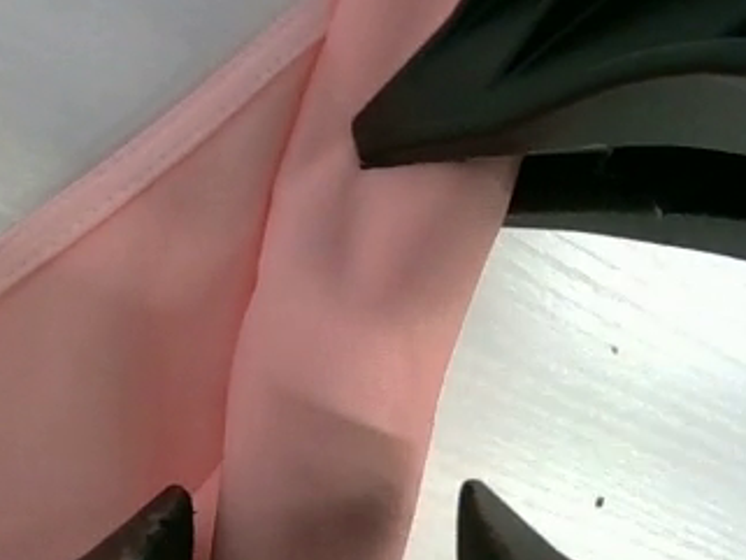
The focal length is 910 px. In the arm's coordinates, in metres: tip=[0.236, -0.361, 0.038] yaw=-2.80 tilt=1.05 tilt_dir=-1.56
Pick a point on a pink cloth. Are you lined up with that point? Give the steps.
Pink cloth: at (224, 321)
Going straight down, the gripper lands at: (287, 501)
Offset right in the image: about -0.004 m
Offset up in the image: about 0.033 m
Image right, in the arm's axes = (cos(yaw), sin(yaw)) = (cos(-2.80), sin(-2.80)) = (-0.942, -0.335)
Image up, in the arm's axes = (-sin(yaw), cos(yaw)) = (0.335, -0.942)
Move = offset right * image right + offset up * image up = -0.004 * (-0.942, -0.335) + 0.033 * (0.335, -0.942) = (0.015, -0.030) m
Target = tip + move = (0.236, -0.361) + (0.015, -0.030) = (0.251, -0.391) m
Length of the move = sqrt(0.015^2 + (-0.030)^2) = 0.034 m
Lined up (within 0.02 m)? 0.034 >= 0.02, so no
